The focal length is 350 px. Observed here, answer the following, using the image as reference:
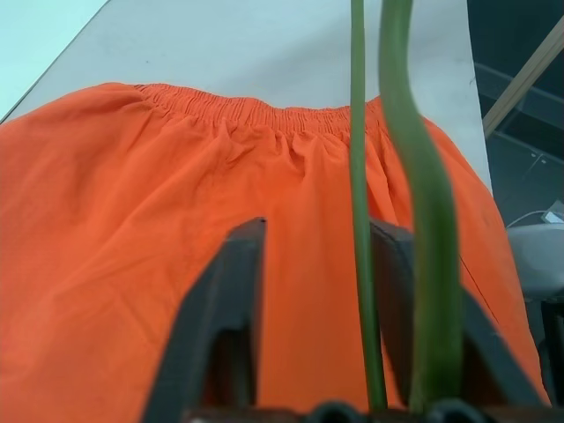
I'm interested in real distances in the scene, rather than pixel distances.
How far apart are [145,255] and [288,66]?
0.226 metres

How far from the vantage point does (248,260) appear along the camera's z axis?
0.242ft

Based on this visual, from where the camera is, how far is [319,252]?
20.4 centimetres

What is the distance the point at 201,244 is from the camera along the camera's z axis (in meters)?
0.202

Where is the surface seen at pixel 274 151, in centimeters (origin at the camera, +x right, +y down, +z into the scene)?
(-0.5, -4.2, 24.4)

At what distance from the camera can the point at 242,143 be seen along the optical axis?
247 millimetres

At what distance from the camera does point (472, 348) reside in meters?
0.067

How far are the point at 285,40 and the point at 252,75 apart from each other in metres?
0.062

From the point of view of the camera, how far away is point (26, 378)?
0.542 ft

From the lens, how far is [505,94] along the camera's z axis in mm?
745

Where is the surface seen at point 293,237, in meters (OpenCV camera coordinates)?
(0.007, 0.015, 0.207)

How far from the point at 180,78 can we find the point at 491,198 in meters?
0.271

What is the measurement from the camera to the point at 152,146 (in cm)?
22.9

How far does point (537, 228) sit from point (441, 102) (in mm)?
193

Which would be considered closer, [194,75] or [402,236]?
[402,236]

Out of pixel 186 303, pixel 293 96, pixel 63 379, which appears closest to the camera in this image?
pixel 186 303

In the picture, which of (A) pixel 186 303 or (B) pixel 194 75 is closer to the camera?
(A) pixel 186 303

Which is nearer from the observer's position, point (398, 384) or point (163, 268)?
point (398, 384)

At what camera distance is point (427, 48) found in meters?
0.367

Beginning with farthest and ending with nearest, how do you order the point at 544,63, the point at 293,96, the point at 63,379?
the point at 544,63
the point at 293,96
the point at 63,379

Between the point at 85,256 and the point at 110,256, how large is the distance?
0.066 ft

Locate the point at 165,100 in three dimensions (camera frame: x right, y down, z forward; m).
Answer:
(-0.086, -0.082, 0.257)

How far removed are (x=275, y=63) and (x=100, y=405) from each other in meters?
0.296
